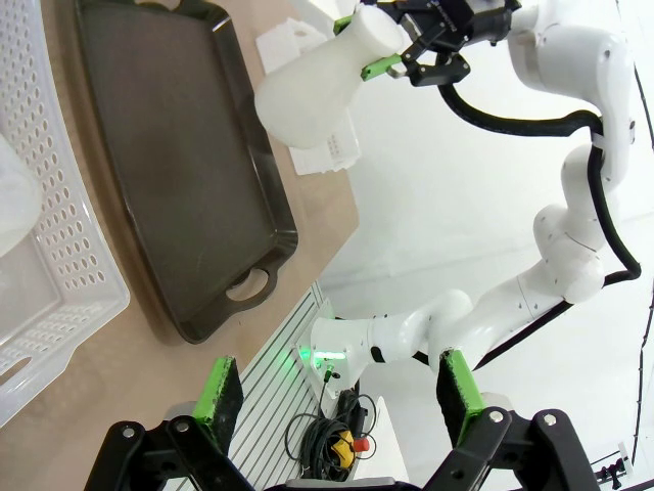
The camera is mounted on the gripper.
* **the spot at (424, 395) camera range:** 1484 millimeters
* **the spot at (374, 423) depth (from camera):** 1248 millimeters
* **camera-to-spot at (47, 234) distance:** 210 millimeters
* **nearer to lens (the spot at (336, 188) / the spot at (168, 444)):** The spot at (168, 444)
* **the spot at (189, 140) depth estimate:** 401 millimeters
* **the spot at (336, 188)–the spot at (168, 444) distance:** 788 millimeters
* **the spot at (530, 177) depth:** 1109 millimeters
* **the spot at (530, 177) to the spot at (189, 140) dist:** 1113 millimeters
